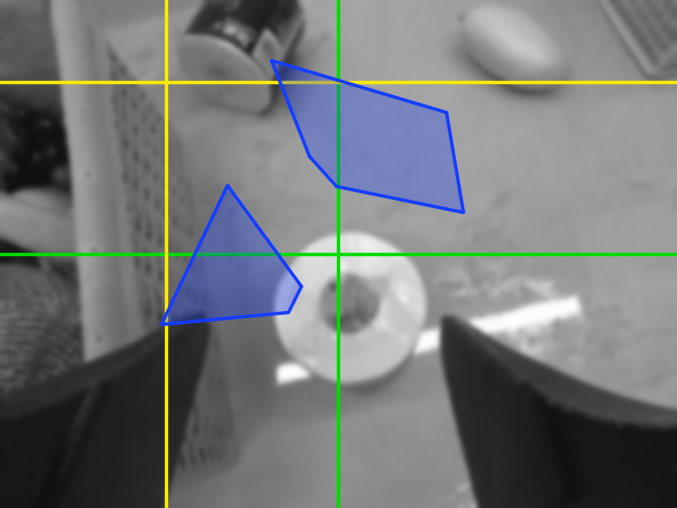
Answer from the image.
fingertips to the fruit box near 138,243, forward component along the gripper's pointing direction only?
To be level with the fruit box near 138,243, the gripper must still advance 108 millimetres.
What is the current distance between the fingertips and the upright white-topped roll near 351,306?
The distance separating the upright white-topped roll near 351,306 from the fingertips is 117 millimetres.
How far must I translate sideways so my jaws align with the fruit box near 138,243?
With respect to the gripper tips, the lateral displacement of the fruit box near 138,243 is 129 millimetres left.
